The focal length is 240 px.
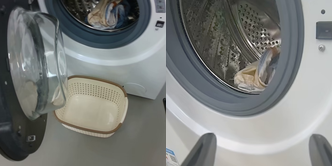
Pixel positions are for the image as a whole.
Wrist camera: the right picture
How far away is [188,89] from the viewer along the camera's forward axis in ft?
1.719

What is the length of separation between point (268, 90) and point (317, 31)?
126 millimetres

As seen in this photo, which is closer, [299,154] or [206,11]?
[299,154]

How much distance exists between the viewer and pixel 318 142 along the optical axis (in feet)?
0.310

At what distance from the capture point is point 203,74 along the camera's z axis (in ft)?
1.851

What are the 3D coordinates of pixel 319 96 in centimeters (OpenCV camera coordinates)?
(10.2, 2.0, 34.6)

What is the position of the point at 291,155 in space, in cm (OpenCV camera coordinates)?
(7.3, 12.6, 40.1)

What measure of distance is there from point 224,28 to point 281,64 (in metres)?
0.501

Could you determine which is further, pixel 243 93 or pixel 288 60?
pixel 243 93

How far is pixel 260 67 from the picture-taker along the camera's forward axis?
545 millimetres

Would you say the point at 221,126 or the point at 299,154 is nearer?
the point at 299,154

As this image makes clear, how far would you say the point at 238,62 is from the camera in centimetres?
81.3

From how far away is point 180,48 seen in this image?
55.1cm

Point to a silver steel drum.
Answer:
(222, 21)

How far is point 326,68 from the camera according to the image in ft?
1.072

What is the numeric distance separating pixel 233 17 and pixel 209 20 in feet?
0.301

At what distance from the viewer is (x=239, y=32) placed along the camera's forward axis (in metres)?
0.847

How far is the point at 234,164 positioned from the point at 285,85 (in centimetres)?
24.6
